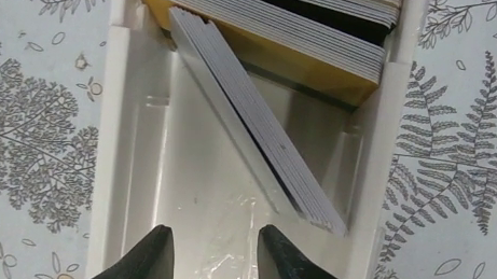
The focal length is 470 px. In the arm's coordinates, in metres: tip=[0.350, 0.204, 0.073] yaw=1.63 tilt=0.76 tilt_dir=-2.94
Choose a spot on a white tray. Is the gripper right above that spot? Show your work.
White tray: pixel (176, 179)
Going straight down, the gripper lands at: (236, 200)
Gap right in the image ≈ -0.028 m
Gap up in the image ≈ 0.010 m
Image right, in the arm's axes = (cos(yaw), sin(yaw)) = (cos(1.63), sin(1.63)) = (-0.059, 0.998)
Image up, in the arm's axes = (-sin(yaw), cos(yaw)) = (-0.998, -0.059)
Move = gap right · image right + gap up · image up = -0.028 · (-0.059, 0.998) + 0.010 · (-0.998, -0.059) = (-0.008, -0.029) m
New position = tip + move = (0.350, 0.204) + (-0.008, -0.029) = (0.342, 0.175) m
Distance to move = √((-0.008)² + (-0.029)²) = 0.030 m
Lined up (within 0.02 m)? 0.030 ≥ 0.02, so no
